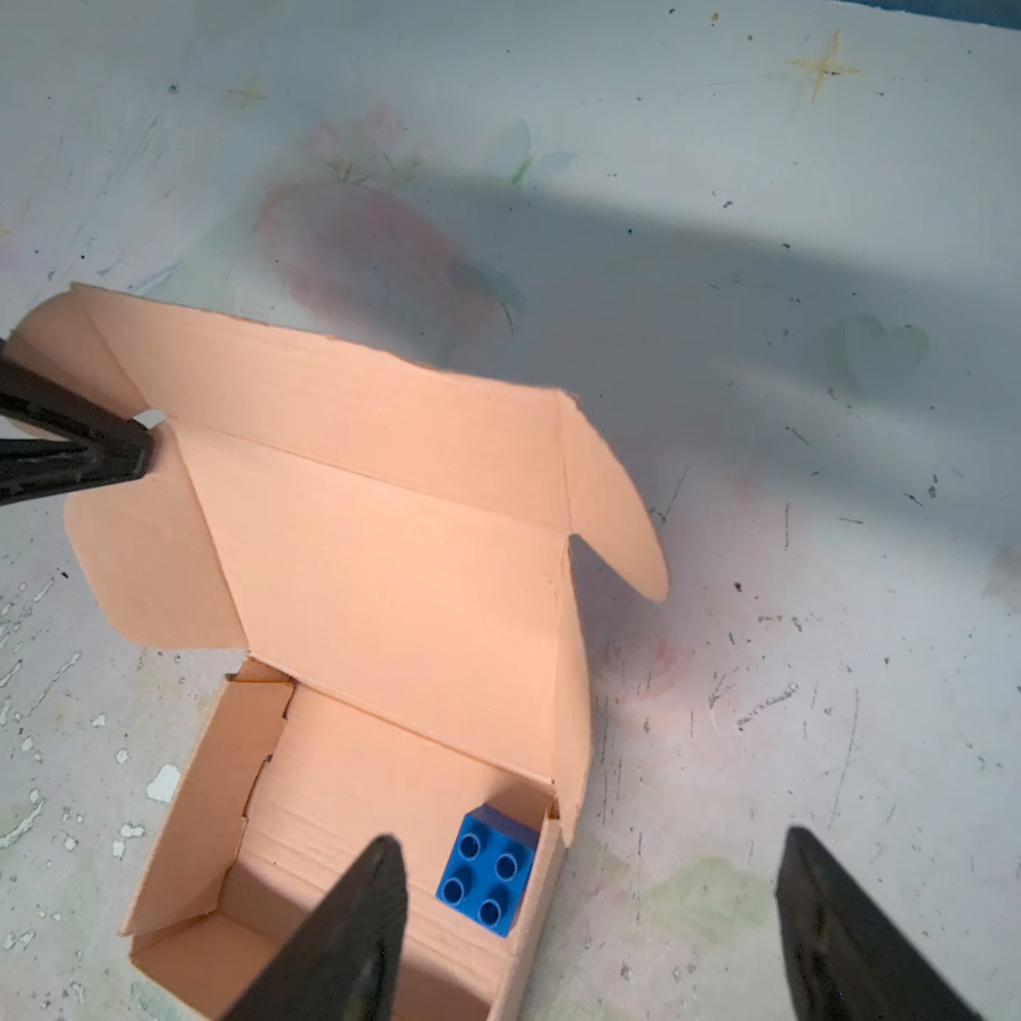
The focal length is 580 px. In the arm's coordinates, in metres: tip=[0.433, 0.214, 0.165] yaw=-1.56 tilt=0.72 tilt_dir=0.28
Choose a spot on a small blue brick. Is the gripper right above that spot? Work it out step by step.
Small blue brick: at (489, 871)
Where the gripper would land: (658, 747)
Error right in the image ≈ -0.064 m
Error up in the image ≈ -0.042 m
Image right, in the arm's axes = (cos(yaw), sin(yaw)) = (cos(-1.56), sin(-1.56)) = (0.011, -1.000)
Image up, in the arm's axes = (-sin(yaw), cos(yaw)) = (1.000, 0.011)
Move = error right × image right + error up × image up = -0.064 × (0.011, -1.000) + (-0.042) × (1.000, 0.011) = (-0.043, 0.064) m
Target = tip + move = (0.433, 0.214) + (-0.043, 0.064) = (0.390, 0.278) m
Distance to move = √((-0.043)² + 0.064²) = 0.077 m
Lined up (within 0.02 m)? 0.077 ≥ 0.02, so no
